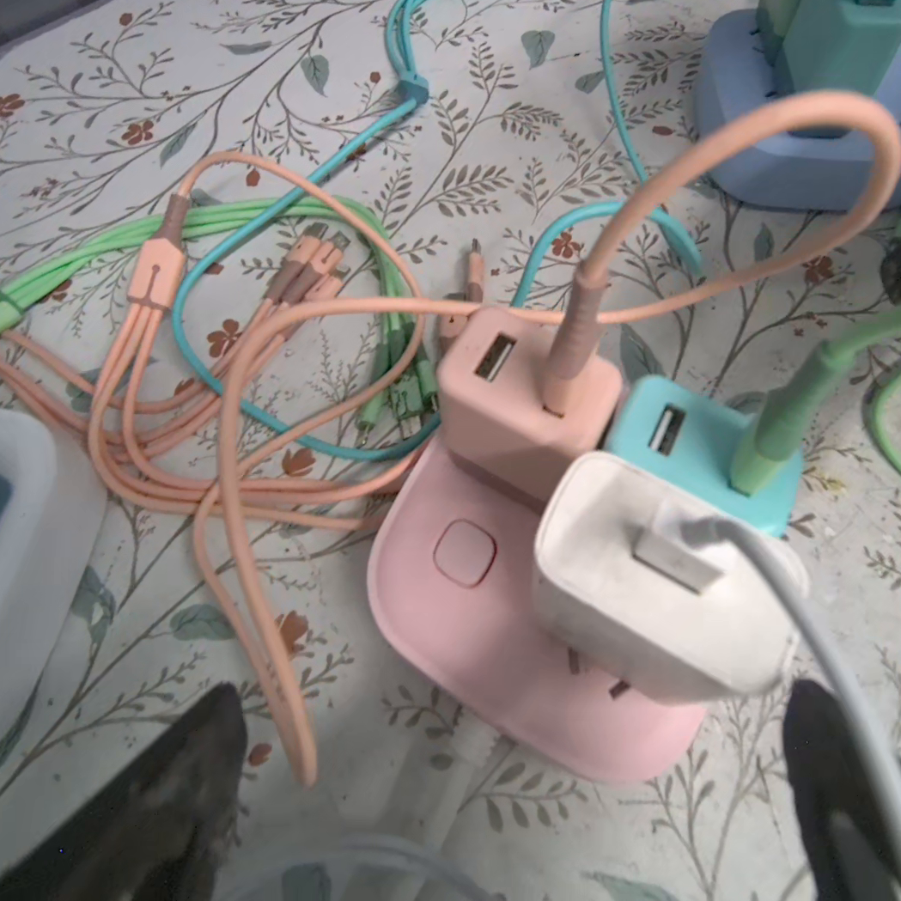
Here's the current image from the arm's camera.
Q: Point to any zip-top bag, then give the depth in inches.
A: Not in the image
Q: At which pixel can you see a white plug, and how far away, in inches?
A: (x=651, y=593), 4.0 inches
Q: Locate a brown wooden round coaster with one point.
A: Not in this picture
